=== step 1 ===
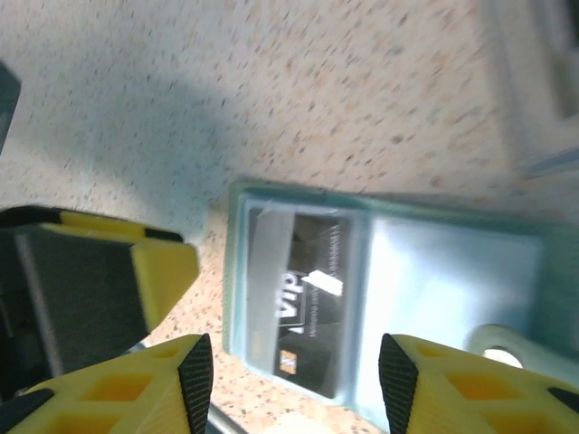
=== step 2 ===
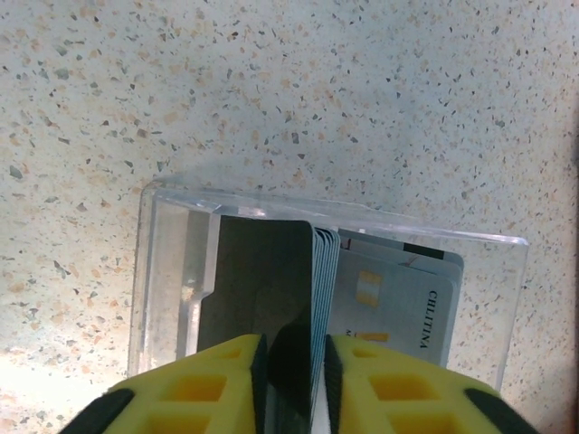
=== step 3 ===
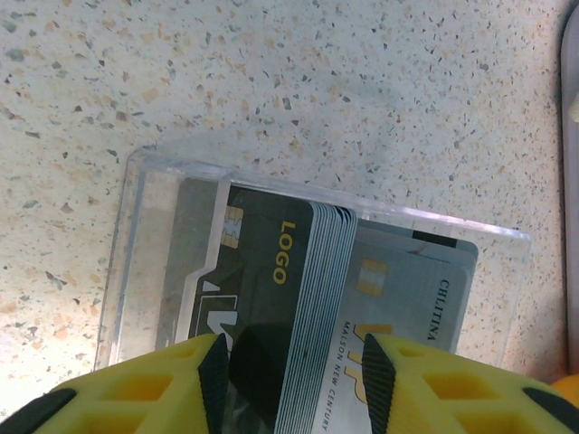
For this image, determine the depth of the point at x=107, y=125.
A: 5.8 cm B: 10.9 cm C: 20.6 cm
B
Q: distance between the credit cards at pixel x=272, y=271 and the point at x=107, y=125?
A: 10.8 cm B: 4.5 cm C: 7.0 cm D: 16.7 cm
C
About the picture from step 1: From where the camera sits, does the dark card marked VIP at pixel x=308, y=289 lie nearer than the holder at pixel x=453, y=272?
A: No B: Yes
A
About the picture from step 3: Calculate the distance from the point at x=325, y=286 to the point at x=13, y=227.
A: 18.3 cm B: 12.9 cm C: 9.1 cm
C
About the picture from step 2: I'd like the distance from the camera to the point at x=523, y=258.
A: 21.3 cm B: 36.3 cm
A
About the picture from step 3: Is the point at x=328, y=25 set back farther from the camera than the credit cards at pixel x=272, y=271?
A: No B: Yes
B
